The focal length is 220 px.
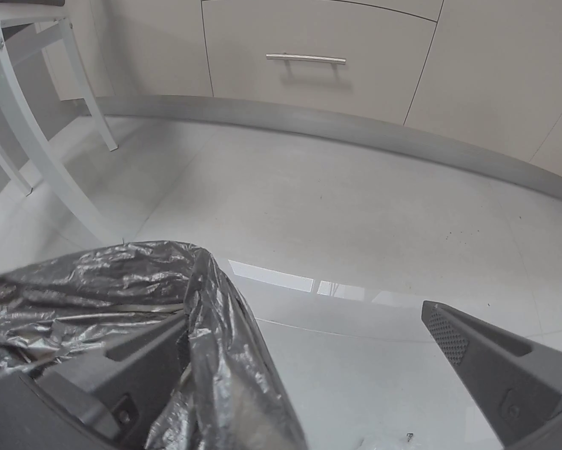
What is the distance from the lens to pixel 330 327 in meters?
0.298

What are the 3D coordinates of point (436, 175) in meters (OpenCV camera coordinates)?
(0.397, -0.120, 0.470)

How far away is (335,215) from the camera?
410mm

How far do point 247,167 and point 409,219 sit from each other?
36.9cm

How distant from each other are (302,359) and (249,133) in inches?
21.05

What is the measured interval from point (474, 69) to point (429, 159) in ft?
0.908

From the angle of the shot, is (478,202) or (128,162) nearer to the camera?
(478,202)

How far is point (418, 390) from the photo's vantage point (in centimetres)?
23.3

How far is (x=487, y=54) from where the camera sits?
0.710 ft

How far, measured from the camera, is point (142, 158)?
53.0 cm

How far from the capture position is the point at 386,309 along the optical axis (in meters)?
0.305

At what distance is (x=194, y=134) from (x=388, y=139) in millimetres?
534

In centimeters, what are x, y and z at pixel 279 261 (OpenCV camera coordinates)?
(-0.3, 5.8, 36.1)

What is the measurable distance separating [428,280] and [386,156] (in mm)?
335

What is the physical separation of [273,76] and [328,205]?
0.968 feet

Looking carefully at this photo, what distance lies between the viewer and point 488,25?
0.177 m

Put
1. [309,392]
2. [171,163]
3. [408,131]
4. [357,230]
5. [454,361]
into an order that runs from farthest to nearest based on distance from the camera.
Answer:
[171,163], [408,131], [357,230], [309,392], [454,361]

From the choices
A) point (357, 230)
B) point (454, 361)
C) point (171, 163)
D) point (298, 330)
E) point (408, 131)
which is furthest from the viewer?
point (171, 163)

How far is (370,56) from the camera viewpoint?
312 mm

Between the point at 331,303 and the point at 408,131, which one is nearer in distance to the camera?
the point at 331,303

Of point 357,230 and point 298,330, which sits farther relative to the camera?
point 357,230

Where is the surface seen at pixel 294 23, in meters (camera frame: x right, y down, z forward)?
(0.013, -0.362, 0.303)

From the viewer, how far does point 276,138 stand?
0.561 meters
